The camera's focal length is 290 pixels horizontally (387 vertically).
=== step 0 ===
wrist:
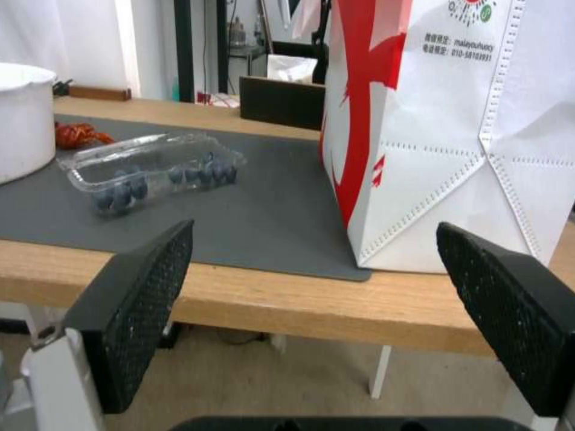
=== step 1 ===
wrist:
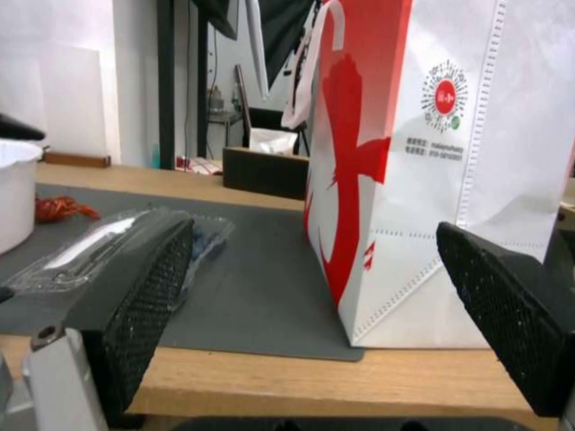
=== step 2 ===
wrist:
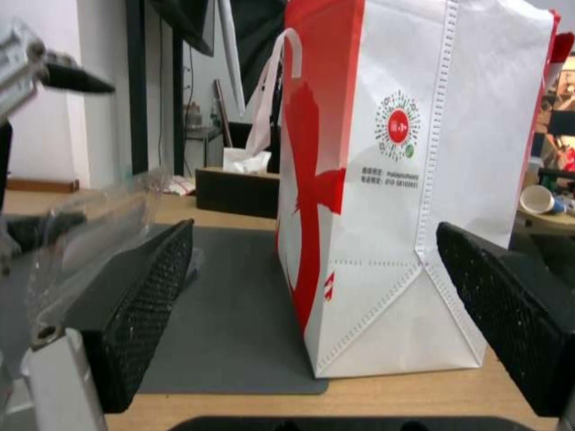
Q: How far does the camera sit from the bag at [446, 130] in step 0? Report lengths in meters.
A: 0.238 m
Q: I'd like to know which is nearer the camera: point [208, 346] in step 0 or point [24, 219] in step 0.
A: Point [24, 219] in step 0
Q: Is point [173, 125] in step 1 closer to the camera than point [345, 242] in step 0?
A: No
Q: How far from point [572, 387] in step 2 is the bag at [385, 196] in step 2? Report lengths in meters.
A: 0.195 m
